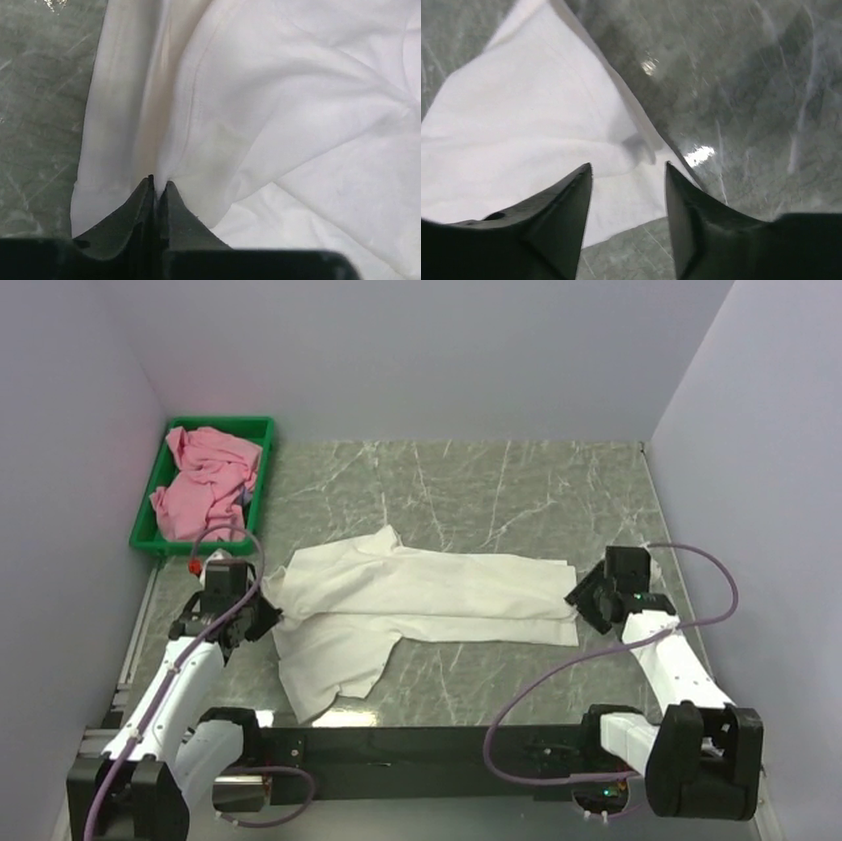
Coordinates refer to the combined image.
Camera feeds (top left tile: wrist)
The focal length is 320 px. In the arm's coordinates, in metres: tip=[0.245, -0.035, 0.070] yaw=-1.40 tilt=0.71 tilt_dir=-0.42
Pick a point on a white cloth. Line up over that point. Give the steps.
White cloth: pixel (182, 98)
Where the gripper would land: (122, 149)
Offset right in the picture ≈ 0.031 m
Offset up in the picture ≈ 0.034 m
Picture right, in the arm's axes = (cos(yaw), sin(yaw)) = (cos(-1.40), sin(-1.40)) = (0.170, -0.985)
Picture up, in the arm's axes = (-sin(yaw), cos(yaw)) = (0.985, 0.170)
Move = offset right × picture right + offset up × picture up = 0.031 × (0.170, -0.985) + 0.034 × (0.985, 0.170) = (0.039, -0.025) m
Goal = tip + move = (0.245, -0.035) + (0.039, -0.025) = (0.284, -0.060) m
Length of the move = √(0.039² + (-0.025)²) = 0.046 m
Lined up before the move (within 0.02 m)? 0.046 ≥ 0.02, so no
